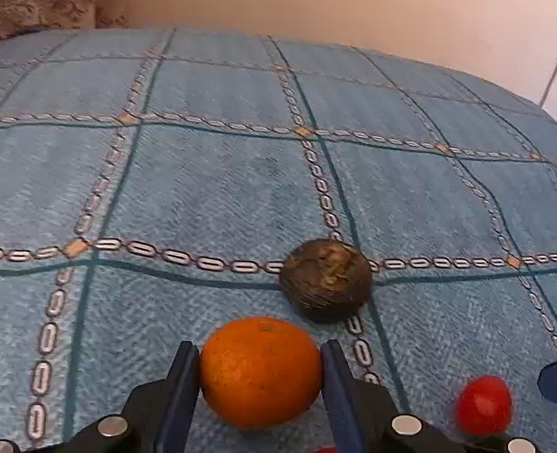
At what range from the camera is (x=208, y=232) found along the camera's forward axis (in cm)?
18.9

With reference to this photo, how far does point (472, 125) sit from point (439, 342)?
28.5 cm

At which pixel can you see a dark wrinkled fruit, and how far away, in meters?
[326, 279], 0.157 meters

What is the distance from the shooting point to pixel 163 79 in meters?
0.308

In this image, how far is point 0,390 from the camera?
0.347 ft

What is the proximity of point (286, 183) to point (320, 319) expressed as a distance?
0.096m

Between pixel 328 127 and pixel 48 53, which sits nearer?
pixel 328 127

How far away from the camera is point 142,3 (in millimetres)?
952

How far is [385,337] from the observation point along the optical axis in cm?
16.5

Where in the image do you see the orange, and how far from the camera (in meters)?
(261,371), 0.104 meters

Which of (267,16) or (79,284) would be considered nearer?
(79,284)

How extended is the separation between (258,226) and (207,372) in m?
0.103

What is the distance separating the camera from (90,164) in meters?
0.209

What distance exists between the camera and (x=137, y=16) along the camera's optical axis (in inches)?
38.53

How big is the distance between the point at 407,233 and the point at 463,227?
47 millimetres

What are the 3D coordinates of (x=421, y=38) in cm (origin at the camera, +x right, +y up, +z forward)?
(46.2, 60.5, 109.6)

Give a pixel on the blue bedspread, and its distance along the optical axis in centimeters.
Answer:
(9, 188), 18.3 centimeters

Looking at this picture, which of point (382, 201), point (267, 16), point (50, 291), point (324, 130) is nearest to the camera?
point (50, 291)

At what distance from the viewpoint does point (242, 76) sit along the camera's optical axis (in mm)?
341

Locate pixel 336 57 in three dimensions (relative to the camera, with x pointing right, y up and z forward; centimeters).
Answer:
(7.3, 21.0, 45.3)
